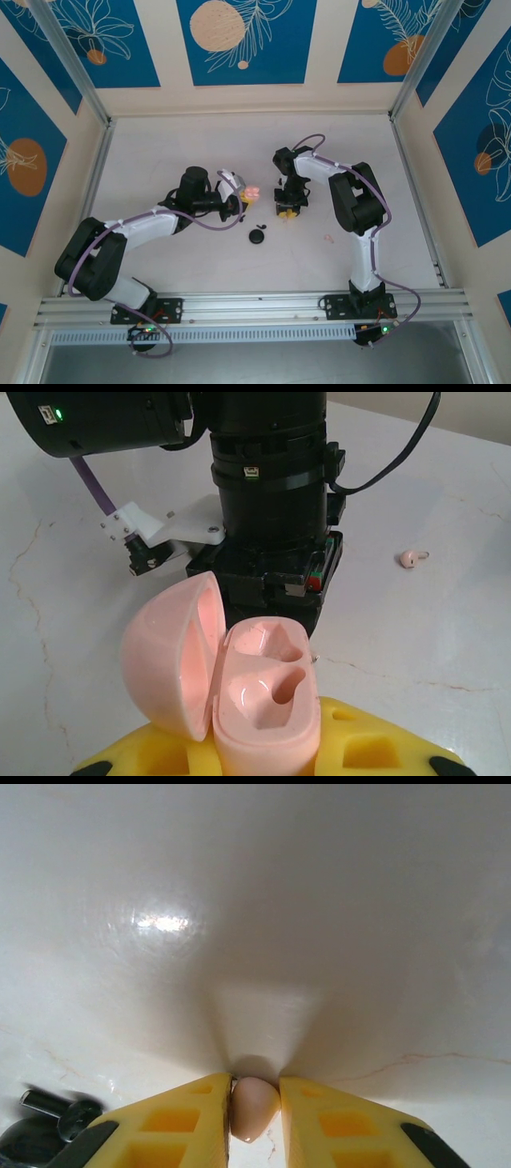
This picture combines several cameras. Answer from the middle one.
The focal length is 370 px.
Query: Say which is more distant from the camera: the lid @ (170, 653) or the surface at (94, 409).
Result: the surface at (94, 409)
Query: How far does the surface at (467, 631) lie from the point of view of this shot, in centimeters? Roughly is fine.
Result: 29 cm
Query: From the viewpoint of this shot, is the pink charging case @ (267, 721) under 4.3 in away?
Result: yes
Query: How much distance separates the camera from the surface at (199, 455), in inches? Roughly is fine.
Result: 17 in
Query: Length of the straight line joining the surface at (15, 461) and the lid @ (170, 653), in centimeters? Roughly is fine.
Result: 43 cm
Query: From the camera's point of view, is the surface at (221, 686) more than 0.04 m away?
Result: yes
